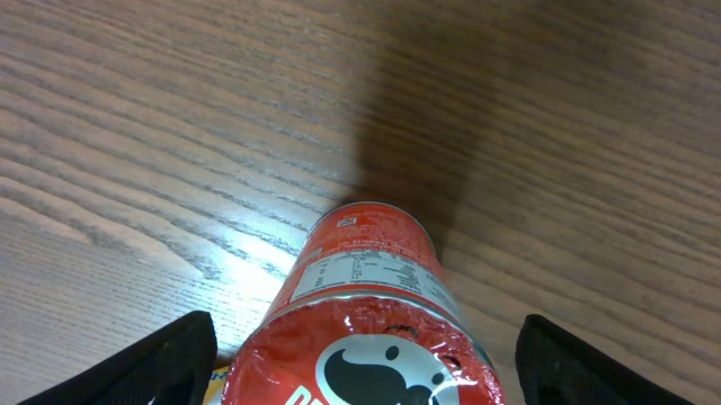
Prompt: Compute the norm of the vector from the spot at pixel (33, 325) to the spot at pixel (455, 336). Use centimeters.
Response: 23.9 centimeters

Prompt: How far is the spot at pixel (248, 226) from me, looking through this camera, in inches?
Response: 7.3 inches

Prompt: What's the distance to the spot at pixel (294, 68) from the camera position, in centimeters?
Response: 16.8 centimeters

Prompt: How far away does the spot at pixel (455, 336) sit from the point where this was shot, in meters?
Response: 0.078 meters

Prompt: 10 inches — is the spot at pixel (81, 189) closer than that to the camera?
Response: yes

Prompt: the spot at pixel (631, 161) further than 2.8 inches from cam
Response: yes

